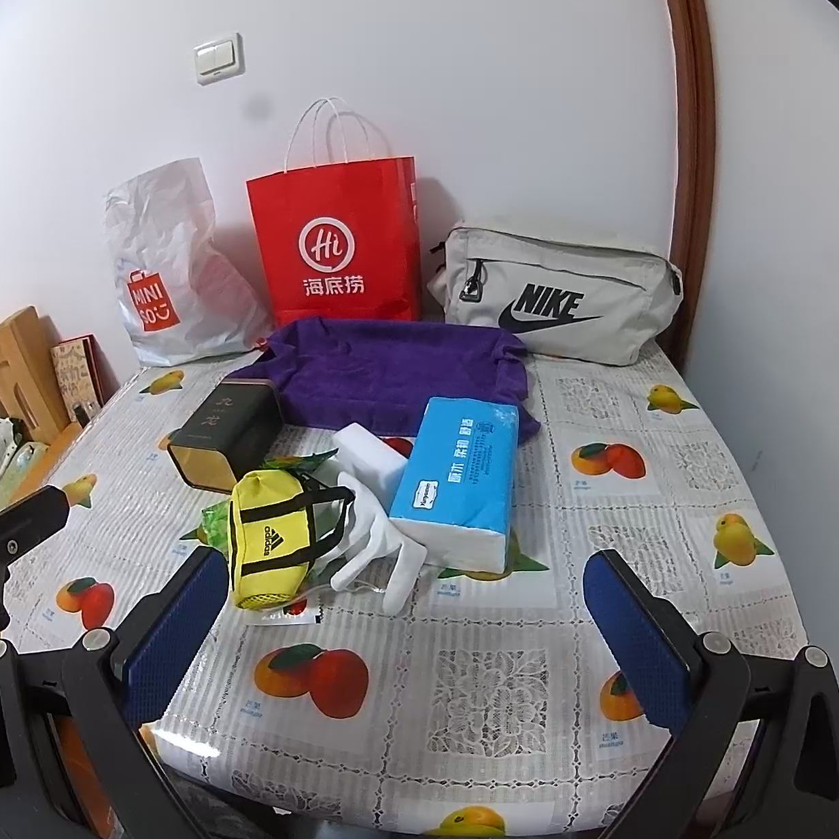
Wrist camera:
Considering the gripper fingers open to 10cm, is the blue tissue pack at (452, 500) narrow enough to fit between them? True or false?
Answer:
True
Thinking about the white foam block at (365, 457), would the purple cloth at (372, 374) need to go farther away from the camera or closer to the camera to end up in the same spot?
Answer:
Closer
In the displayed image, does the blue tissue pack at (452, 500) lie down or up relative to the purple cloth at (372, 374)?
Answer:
Down
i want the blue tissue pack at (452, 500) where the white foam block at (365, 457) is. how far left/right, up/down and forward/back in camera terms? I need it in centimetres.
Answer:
7.0cm to the left, 2.9cm up, 5.6cm forward
